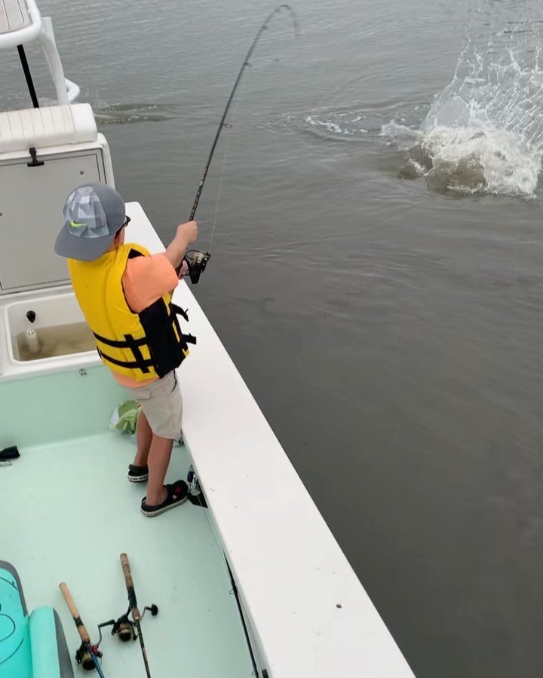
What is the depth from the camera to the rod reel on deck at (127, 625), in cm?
204.3
